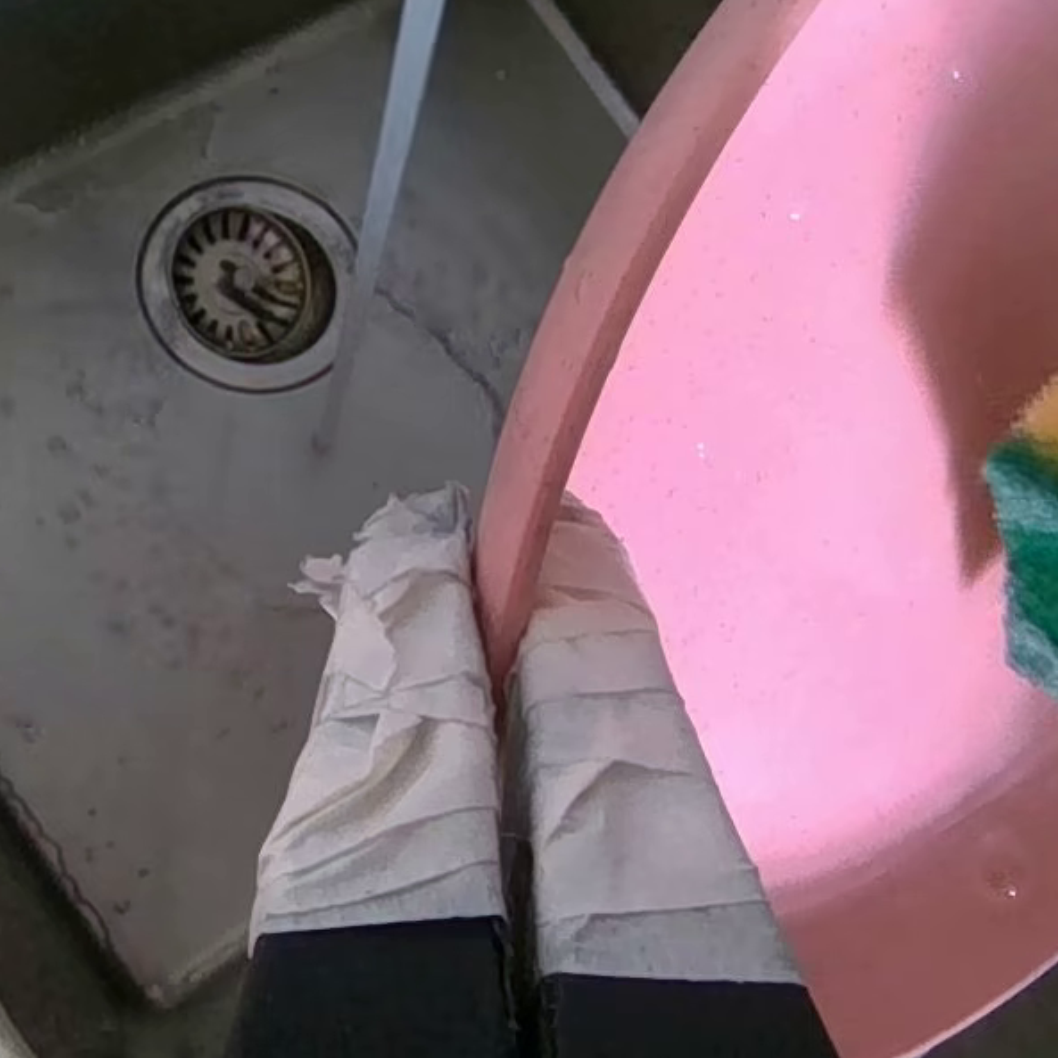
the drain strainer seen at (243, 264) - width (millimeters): 97
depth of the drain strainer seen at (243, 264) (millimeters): 578
